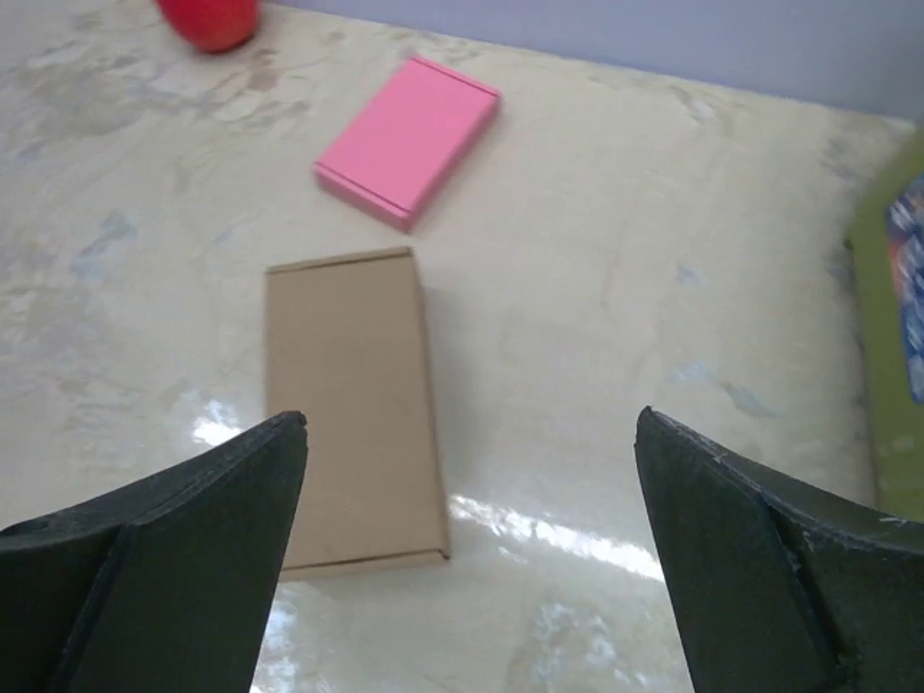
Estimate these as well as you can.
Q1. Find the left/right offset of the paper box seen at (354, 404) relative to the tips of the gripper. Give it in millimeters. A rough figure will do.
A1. left: 64 millimeters

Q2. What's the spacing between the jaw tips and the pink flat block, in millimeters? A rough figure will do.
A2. 316 millimeters

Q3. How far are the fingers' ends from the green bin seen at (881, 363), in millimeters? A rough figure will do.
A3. 297 millimeters

